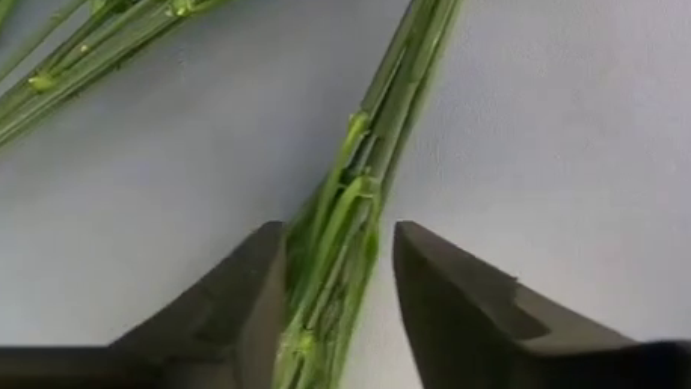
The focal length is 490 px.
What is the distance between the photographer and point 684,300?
130 mm

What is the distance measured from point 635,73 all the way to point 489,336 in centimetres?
7.7

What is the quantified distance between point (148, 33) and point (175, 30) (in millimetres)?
12

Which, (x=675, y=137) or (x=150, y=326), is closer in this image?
(x=150, y=326)

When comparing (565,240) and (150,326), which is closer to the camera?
(150,326)

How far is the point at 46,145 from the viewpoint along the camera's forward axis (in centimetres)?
10.8

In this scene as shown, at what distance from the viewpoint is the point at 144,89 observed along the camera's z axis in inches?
4.16

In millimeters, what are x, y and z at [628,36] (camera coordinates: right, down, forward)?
(61, -34, 108)

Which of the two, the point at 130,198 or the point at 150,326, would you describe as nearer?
the point at 150,326

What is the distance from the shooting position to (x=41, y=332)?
0.408 feet

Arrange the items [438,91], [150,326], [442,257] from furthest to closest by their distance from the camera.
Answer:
1. [438,91]
2. [442,257]
3. [150,326]

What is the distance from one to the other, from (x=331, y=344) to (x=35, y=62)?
3.66 inches

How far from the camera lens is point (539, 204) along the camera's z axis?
12.0cm

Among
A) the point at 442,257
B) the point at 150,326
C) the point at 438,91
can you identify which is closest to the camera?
the point at 150,326

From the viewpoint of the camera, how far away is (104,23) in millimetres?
93

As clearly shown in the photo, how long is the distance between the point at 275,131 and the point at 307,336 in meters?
0.05

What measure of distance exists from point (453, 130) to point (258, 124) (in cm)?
4.4

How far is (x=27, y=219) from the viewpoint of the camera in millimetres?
114

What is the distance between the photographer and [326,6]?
102 mm

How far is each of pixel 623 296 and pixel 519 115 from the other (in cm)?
5.5

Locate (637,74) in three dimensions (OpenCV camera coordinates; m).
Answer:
(0.064, -0.026, 0.111)

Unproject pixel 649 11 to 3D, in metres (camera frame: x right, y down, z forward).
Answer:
(0.064, -0.039, 0.106)

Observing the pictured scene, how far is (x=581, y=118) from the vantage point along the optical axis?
0.11 meters
